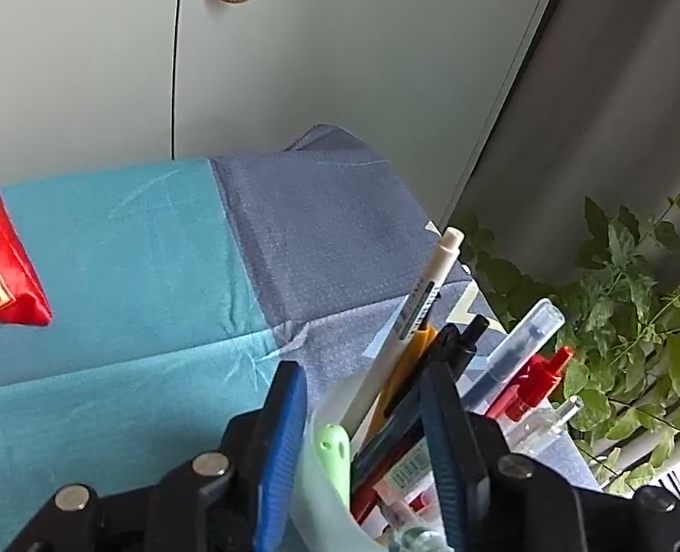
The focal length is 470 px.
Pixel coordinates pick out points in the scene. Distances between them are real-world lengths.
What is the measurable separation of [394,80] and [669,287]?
0.480 meters

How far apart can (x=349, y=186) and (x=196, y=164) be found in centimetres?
12.7

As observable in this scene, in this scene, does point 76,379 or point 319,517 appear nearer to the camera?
point 319,517

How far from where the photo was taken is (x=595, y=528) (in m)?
0.066

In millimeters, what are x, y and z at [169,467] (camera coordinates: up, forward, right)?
(-96, 210, -86)

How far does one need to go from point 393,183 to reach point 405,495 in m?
0.292

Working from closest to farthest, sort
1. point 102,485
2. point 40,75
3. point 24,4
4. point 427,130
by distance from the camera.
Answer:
point 102,485
point 24,4
point 40,75
point 427,130

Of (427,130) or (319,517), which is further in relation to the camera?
(427,130)

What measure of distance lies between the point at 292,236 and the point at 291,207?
0.104 feet

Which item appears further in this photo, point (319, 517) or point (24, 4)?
point (24, 4)

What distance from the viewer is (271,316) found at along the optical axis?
28.3 cm

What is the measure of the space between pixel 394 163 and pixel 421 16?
0.263 meters

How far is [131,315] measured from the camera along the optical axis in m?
0.262

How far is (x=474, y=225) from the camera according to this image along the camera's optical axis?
0.615 meters

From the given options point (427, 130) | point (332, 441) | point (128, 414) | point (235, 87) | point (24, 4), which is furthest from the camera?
point (427, 130)

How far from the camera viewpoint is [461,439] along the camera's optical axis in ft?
0.294

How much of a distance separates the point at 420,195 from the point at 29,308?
72.3cm

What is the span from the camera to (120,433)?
0.214 m

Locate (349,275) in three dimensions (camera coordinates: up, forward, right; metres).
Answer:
(0.000, 0.318, 0.006)

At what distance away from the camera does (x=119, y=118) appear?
503 mm

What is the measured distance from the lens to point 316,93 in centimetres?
59.3

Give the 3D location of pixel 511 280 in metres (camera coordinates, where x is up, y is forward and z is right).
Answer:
(-0.007, 0.615, 0.235)

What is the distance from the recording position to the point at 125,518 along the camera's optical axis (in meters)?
0.072
